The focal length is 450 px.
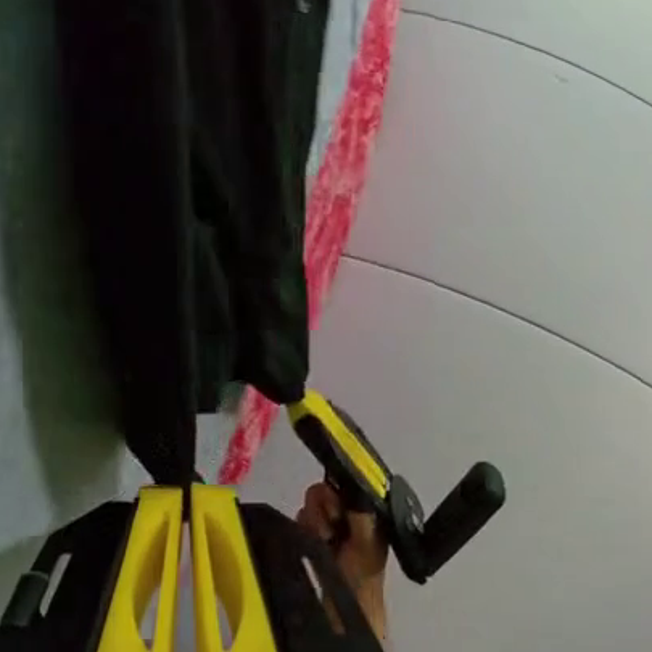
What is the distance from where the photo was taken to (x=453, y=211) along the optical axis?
30.33 inches

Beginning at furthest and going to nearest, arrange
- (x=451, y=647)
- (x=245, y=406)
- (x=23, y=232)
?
(x=451, y=647)
(x=245, y=406)
(x=23, y=232)

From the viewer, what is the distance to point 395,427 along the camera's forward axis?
27.55 inches

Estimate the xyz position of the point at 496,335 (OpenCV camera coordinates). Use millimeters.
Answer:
(267, 1, 727)

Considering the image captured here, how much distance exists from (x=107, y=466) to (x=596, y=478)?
0.766 m

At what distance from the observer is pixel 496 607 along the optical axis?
64.1 centimetres

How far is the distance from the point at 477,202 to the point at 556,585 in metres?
0.622

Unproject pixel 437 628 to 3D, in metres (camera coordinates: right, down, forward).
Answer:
(0.211, 0.460, 0.634)

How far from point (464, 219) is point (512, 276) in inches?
4.49

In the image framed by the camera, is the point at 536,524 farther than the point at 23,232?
Yes

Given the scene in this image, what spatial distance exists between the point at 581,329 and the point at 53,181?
2.569ft

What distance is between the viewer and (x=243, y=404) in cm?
43.7

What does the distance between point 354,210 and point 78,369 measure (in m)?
0.658

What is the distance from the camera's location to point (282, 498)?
656 millimetres

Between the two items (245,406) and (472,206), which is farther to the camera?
(472,206)

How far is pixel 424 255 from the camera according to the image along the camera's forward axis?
2.492 feet

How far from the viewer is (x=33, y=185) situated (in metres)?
0.117

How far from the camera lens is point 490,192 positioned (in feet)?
2.532

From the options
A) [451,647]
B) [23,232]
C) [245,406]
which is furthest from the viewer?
[451,647]

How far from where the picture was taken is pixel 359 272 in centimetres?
76.1

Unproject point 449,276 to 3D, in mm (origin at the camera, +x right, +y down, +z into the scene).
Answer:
(196, -85, 752)

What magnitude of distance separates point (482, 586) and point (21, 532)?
0.718 meters
